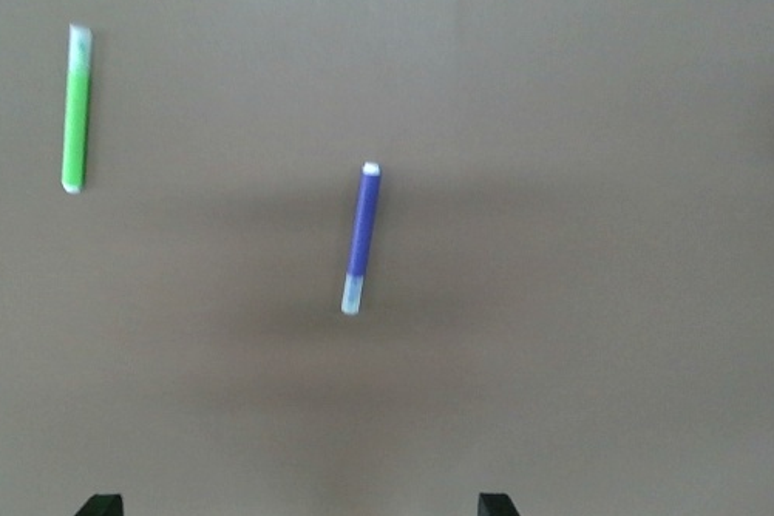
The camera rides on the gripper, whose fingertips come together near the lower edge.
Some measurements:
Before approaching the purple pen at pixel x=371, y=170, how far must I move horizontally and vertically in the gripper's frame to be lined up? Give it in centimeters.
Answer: right by 3.5 cm and up by 12.2 cm
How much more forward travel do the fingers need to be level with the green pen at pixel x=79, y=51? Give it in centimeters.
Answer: 31.8 cm
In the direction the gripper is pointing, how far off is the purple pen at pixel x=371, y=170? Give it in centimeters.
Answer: 32.3 cm
